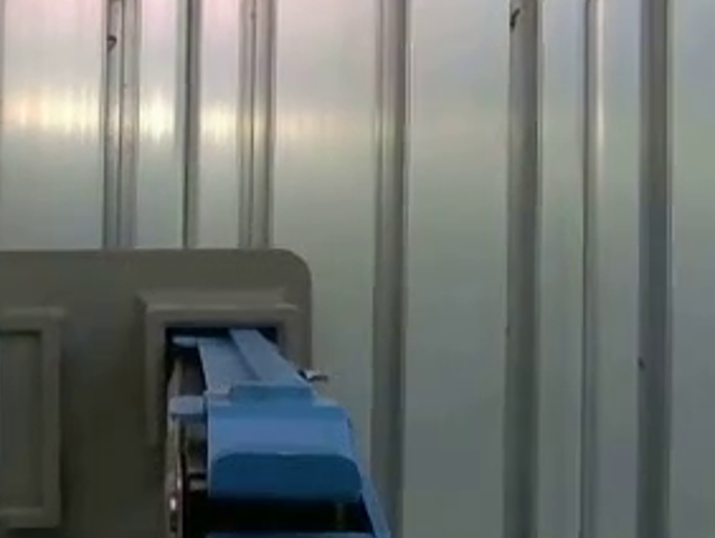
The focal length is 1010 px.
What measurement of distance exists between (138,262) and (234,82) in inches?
2.39

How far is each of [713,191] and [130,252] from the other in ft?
0.578

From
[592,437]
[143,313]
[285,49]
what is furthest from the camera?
[592,437]

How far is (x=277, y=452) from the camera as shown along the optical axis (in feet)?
0.394

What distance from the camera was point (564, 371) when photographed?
315 mm

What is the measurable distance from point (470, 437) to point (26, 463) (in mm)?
129

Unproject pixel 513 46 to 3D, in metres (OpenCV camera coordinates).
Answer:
(0.047, -0.068, 0.316)

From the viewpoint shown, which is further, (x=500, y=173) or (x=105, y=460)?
(x=500, y=173)

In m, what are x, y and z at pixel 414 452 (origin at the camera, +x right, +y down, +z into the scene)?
(0.016, 0.054, 0.306)

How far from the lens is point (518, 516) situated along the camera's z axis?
0.316 meters

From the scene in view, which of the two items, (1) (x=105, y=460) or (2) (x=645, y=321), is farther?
(2) (x=645, y=321)

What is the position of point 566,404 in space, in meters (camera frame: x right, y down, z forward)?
(0.061, 0.040, 0.315)

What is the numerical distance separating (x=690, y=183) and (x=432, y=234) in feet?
0.264

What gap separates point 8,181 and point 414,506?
0.500 ft

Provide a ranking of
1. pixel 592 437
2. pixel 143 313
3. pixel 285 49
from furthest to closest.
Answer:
pixel 592 437
pixel 285 49
pixel 143 313

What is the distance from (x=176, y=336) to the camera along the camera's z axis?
253 mm

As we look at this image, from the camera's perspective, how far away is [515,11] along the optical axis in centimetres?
31.4

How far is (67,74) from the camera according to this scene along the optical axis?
284mm

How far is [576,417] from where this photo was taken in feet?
1.036

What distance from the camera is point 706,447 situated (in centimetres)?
32.3

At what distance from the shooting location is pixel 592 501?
317 millimetres

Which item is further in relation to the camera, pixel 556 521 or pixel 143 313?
pixel 556 521

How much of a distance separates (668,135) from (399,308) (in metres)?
0.097
